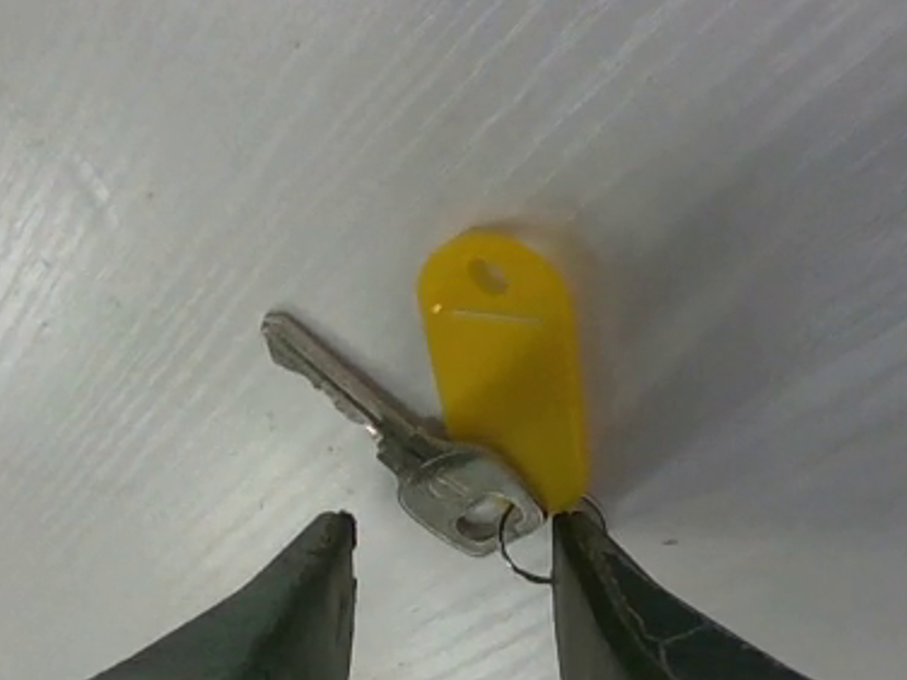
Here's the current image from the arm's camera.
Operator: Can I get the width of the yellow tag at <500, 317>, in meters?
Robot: 0.021 m.
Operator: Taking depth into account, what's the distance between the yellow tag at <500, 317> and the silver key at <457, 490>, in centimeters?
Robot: 3.2 cm.
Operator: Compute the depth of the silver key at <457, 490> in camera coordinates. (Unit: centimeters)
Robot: 14.7 cm.
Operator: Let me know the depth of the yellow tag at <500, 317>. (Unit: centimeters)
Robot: 12.9 cm.
